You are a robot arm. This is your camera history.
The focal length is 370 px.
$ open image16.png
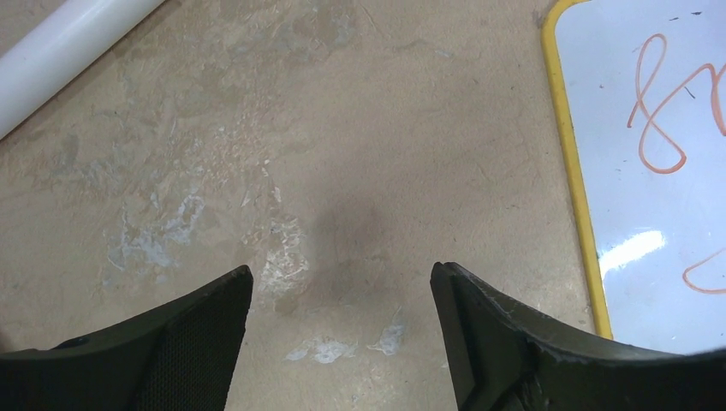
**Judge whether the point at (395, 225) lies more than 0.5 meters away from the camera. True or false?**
false

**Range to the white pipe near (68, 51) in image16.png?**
approximately 0.189 meters

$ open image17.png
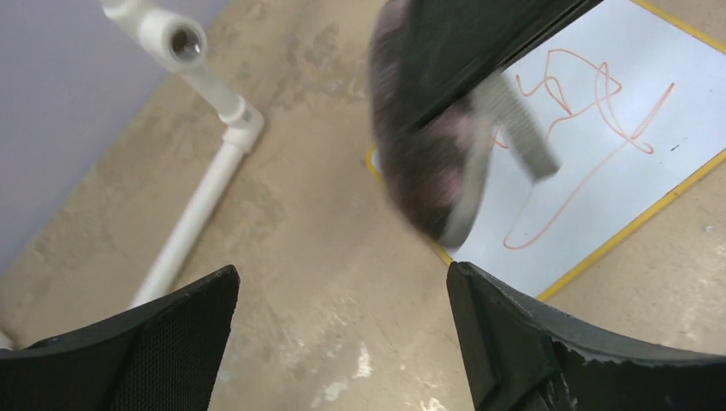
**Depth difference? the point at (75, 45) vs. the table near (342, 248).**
approximately 0.060 meters

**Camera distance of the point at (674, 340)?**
approximately 0.265 meters

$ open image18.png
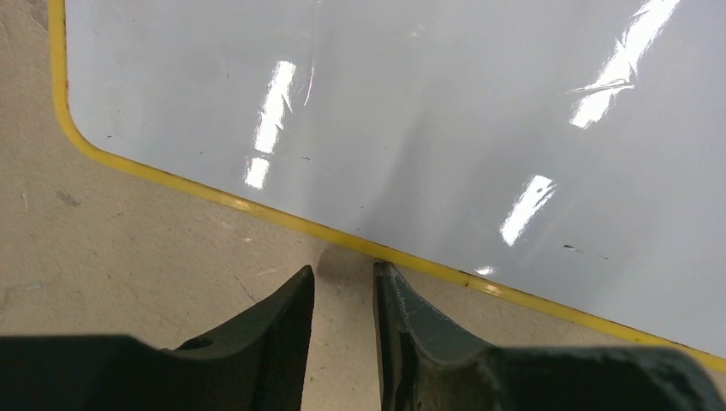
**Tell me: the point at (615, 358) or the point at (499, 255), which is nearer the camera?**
the point at (615, 358)

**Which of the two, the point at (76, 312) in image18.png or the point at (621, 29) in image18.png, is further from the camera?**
the point at (76, 312) in image18.png

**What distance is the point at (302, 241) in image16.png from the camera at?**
approximately 0.208 meters

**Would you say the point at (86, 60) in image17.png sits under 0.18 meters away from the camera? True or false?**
false

